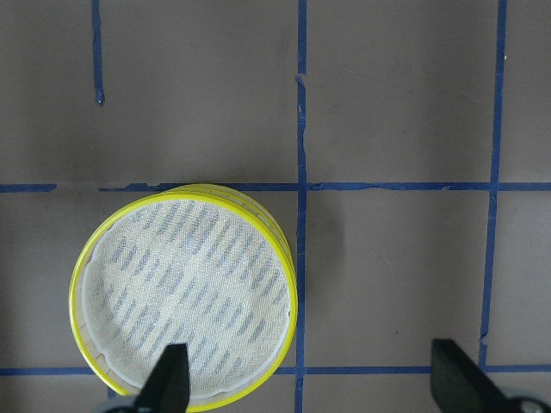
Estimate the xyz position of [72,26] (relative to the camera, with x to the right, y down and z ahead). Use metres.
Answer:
(-0.237, -0.212, 0.463)

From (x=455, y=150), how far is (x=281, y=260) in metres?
0.267

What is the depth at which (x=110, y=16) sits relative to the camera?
462 millimetres

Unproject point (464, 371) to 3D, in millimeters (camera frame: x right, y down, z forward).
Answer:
(57, 50, 121)

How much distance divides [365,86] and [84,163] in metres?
0.350

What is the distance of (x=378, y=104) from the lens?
0.477 metres

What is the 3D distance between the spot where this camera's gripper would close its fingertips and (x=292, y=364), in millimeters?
386

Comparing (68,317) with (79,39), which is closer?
(79,39)

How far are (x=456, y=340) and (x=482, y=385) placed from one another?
454 millimetres

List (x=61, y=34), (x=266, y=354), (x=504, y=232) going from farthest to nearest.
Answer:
(x=504, y=232)
(x=61, y=34)
(x=266, y=354)

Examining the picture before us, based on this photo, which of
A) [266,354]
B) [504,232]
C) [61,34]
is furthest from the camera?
[504,232]

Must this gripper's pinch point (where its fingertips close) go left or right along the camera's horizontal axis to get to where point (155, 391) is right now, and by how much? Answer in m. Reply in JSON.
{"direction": "left", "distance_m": 0.047}

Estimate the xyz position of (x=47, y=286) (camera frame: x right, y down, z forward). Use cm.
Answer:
(-28.8, 9.9, 50.3)

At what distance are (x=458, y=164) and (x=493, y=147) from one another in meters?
0.047

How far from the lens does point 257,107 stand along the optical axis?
1.564 feet

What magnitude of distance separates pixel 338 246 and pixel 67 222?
0.337 m

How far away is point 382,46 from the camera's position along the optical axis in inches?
18.46

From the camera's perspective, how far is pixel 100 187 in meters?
0.487

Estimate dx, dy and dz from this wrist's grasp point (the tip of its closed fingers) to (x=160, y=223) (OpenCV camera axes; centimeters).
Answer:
(-13.0, -4.2, 24.7)

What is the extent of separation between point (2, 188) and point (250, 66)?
1.105 feet

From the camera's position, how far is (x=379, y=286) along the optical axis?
50.5 centimetres

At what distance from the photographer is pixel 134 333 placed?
0.423 meters

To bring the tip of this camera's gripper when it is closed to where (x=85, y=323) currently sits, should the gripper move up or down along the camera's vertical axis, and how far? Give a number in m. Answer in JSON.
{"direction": "down", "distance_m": 0.060}

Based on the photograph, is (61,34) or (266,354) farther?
(61,34)

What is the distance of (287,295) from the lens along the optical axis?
395 millimetres

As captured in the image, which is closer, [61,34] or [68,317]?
[61,34]

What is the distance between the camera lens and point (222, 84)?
47.3 centimetres
